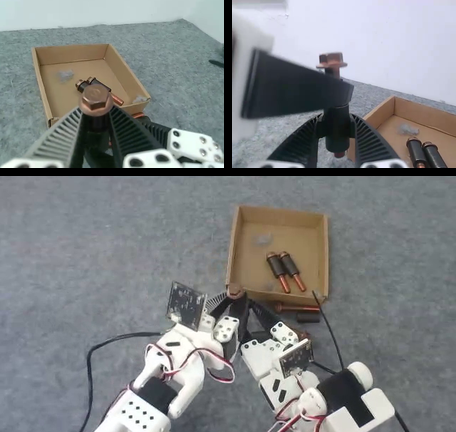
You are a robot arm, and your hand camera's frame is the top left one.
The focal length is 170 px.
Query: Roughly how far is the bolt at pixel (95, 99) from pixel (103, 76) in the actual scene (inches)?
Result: 9.1 inches
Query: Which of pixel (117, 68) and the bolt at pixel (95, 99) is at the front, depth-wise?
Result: The bolt at pixel (95, 99)
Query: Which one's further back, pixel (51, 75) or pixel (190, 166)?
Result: Pixel (51, 75)
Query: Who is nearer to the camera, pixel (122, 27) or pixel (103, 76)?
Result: Pixel (103, 76)
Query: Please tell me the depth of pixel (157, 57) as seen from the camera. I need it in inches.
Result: 16.4 inches
